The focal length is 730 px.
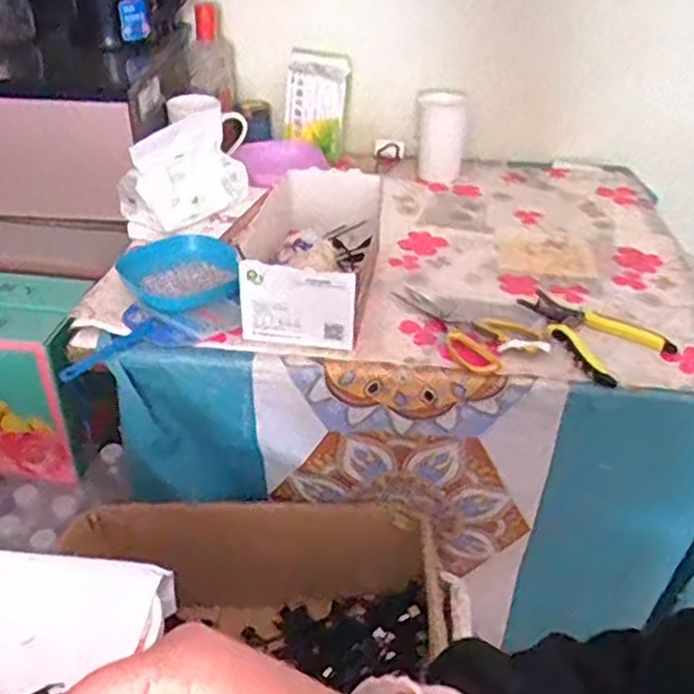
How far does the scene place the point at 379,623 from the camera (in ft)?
2.76

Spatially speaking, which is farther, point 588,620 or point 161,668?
point 588,620

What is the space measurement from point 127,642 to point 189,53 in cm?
84.9

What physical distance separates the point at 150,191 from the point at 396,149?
0.43m

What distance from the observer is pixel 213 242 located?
0.90 m

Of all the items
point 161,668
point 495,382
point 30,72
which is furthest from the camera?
point 30,72

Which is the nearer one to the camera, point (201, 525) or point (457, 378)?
point (457, 378)

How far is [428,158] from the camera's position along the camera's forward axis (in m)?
1.12

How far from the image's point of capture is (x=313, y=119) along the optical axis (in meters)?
1.12

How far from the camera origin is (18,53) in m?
1.06

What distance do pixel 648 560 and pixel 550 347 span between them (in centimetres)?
27.9

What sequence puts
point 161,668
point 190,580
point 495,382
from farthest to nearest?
point 190,580 → point 495,382 → point 161,668

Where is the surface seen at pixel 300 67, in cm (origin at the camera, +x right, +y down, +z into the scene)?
(-6.9, -41.6, 108.6)

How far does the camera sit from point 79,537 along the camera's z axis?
90.0cm

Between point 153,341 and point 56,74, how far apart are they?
0.53 m

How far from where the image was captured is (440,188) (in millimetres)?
1104

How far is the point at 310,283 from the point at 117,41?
20.63 inches

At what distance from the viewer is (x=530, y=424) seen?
761 mm

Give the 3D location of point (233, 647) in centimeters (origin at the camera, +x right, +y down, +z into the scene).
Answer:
(-4.1, 10.8, 26.0)

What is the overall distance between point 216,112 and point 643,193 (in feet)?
2.16

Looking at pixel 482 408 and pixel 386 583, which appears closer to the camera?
pixel 482 408

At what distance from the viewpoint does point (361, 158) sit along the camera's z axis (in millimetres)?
1203

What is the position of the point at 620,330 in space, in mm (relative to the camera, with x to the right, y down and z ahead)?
(297, -18, 802)
